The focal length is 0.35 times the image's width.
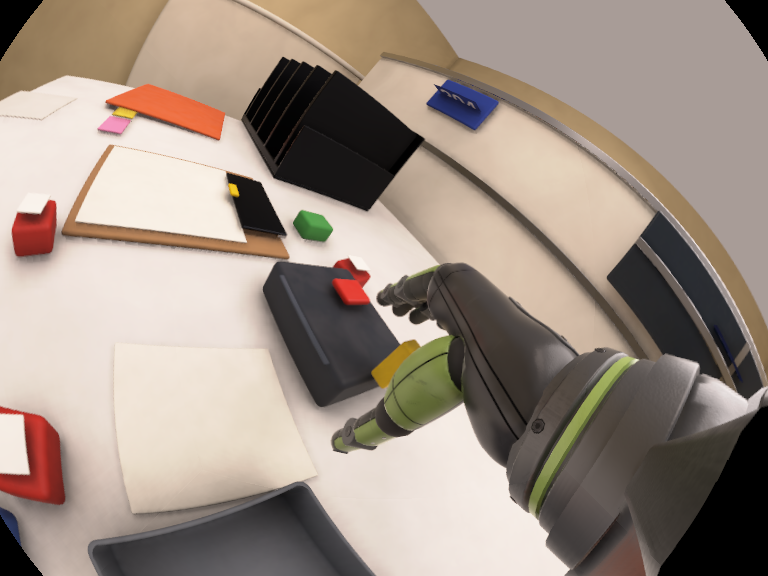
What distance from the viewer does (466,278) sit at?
11.9cm

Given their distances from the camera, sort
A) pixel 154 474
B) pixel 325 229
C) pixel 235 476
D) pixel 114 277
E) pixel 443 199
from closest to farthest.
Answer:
1. pixel 154 474
2. pixel 235 476
3. pixel 114 277
4. pixel 325 229
5. pixel 443 199

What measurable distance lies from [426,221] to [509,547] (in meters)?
1.07

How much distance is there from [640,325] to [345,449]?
3.136 ft

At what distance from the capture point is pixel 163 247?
0.757 ft

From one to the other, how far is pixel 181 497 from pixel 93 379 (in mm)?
105

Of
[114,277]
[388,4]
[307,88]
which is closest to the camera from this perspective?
[114,277]

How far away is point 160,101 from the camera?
1.476ft

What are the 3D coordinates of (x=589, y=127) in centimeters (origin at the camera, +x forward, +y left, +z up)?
(130.1, -149.6, 116.8)

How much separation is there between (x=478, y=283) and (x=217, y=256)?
0.30 m

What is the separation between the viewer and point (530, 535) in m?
0.23

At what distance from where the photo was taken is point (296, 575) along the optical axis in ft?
0.32

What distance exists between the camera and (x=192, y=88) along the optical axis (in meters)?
0.98

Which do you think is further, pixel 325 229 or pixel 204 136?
pixel 204 136

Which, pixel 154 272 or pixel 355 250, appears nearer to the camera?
pixel 154 272

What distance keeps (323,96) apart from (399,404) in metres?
0.65

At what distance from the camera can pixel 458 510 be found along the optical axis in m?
0.22

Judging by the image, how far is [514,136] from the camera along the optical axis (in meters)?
0.85

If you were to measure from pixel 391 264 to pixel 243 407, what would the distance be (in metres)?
0.50

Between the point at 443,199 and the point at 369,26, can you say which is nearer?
the point at 443,199

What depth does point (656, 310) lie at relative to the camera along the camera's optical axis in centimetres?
50.4

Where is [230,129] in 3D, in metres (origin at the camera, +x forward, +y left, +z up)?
(0.659, 0.492, 0.508)

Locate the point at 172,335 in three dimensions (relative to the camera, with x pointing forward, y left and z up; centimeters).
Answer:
(18.1, 18.4, -4.1)
